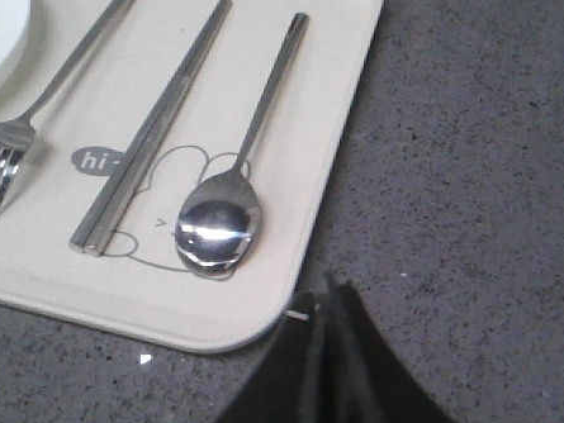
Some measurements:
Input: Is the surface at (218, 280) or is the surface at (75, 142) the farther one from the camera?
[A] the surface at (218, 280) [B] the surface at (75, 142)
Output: B
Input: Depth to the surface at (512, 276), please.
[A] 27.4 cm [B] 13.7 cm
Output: A
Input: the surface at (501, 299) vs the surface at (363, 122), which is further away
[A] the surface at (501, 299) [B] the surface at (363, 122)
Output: B
